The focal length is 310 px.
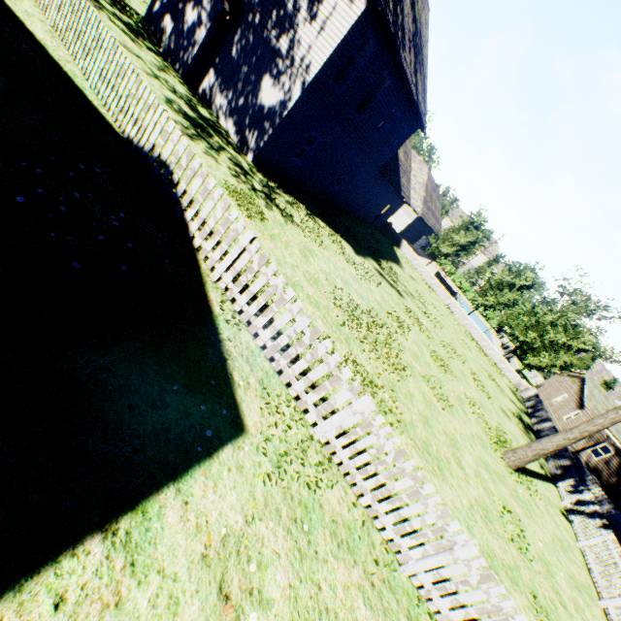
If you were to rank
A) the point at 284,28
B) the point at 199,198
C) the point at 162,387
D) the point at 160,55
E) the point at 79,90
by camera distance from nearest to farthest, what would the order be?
the point at 162,387 < the point at 199,198 < the point at 79,90 < the point at 284,28 < the point at 160,55

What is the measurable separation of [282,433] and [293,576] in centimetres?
177

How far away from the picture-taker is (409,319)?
15891 millimetres

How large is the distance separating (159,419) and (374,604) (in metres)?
3.80

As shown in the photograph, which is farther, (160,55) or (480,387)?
(480,387)

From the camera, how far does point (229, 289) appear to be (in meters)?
6.03

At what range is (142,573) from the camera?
9.04 ft

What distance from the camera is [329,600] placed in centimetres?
380

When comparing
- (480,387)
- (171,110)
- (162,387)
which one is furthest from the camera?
(480,387)

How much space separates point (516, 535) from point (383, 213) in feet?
82.5

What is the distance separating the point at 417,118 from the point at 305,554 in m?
20.5

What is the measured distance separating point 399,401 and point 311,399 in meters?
4.37

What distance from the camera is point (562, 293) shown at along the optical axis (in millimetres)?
78938

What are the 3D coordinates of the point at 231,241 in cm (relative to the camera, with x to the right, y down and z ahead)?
(-150, -132, 589)

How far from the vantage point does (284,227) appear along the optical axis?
440 inches

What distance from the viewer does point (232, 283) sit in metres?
6.05

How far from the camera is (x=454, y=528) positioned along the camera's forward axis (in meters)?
4.47

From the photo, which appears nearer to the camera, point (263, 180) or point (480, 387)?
point (263, 180)

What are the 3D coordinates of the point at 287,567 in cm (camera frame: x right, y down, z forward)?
(-27, 306, 370)

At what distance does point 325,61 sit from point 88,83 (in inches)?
312

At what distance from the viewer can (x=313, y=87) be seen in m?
12.0

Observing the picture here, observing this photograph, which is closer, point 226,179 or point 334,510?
point 334,510

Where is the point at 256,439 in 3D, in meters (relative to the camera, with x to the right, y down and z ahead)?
(-0.79, 1.88, 4.54)
